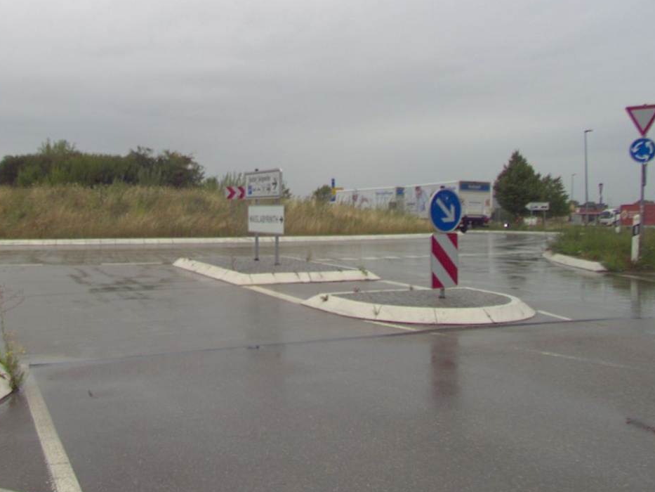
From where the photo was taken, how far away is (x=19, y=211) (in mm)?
28431

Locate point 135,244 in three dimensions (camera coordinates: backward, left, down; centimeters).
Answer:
(-2345, 663, -5)

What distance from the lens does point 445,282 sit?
1025 cm

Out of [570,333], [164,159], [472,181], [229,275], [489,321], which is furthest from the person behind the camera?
[472,181]

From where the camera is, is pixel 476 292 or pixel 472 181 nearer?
pixel 476 292

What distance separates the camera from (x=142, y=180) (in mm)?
40321

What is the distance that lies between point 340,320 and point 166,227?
17658 millimetres

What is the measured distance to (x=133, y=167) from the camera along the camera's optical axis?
4218 centimetres

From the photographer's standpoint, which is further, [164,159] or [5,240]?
[164,159]

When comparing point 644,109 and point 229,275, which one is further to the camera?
point 644,109

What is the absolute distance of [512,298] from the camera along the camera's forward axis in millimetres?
10209

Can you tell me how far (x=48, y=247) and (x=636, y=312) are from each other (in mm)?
16952

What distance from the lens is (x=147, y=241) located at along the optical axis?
2367 cm

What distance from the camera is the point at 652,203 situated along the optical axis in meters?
57.4

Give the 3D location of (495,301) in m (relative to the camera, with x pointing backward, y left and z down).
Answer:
(-10.00, -2.17, 0.71)

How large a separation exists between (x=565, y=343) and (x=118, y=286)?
7.75 metres

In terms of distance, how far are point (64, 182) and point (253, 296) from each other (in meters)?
30.9

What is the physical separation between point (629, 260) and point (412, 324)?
10.3m

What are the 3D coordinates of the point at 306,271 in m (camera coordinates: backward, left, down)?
(-13.79, 0.45, 0.48)

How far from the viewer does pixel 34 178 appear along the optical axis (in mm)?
39304

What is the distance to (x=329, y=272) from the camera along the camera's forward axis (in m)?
14.0

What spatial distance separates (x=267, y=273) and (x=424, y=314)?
15.5 ft

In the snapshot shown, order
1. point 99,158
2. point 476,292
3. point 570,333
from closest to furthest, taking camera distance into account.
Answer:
1. point 570,333
2. point 476,292
3. point 99,158
